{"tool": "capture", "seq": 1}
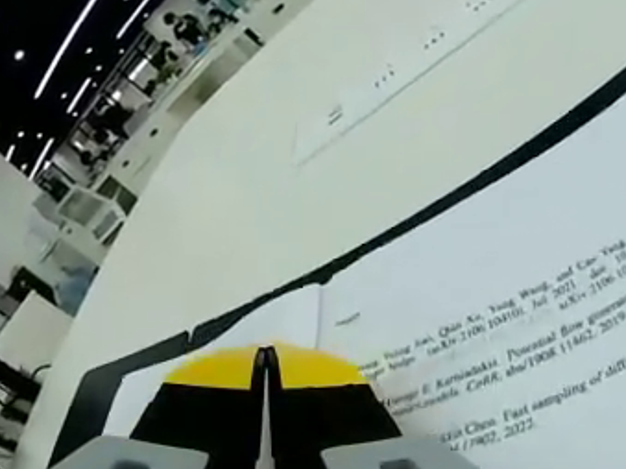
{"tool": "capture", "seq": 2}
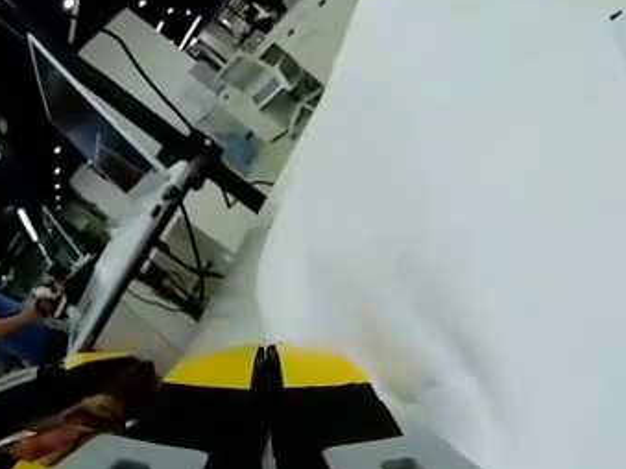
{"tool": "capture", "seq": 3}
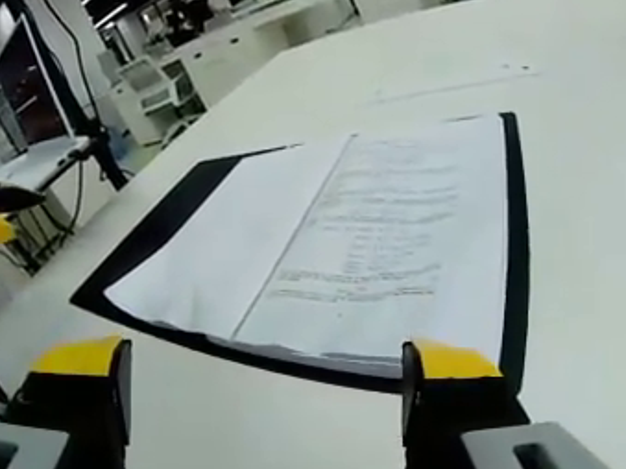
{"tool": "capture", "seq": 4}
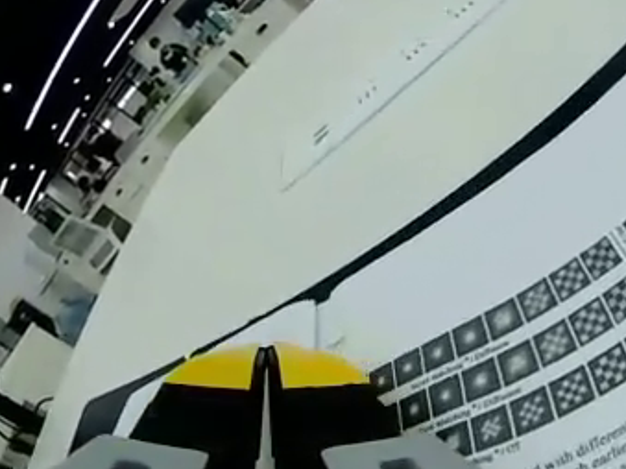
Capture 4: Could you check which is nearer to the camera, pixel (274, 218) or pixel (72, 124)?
pixel (274, 218)

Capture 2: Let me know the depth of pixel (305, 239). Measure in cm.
38.6 centimeters

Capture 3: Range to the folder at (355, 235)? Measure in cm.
32.3 centimeters

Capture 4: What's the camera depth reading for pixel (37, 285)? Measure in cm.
345.8 centimeters

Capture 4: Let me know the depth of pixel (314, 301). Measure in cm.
17.4 centimeters

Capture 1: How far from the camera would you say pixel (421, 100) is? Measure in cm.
20.9 centimeters

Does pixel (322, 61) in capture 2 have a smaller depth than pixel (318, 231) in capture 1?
no

